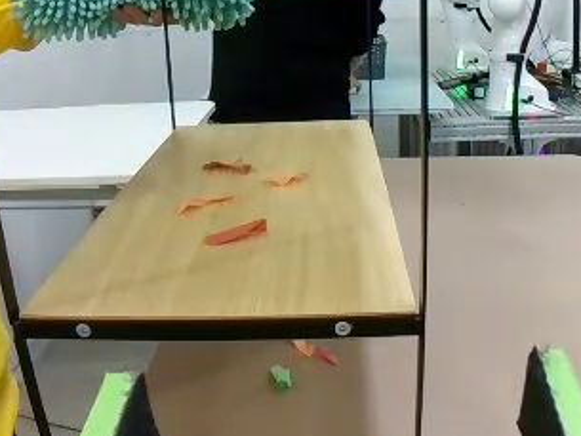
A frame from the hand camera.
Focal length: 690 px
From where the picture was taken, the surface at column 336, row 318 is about 1.0 feet away.
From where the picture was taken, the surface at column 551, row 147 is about 6.8 feet away.
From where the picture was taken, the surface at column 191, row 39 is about 11.3 feet away.
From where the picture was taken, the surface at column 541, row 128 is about 6.2 feet away.
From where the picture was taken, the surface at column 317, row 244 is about 1.3 feet away.
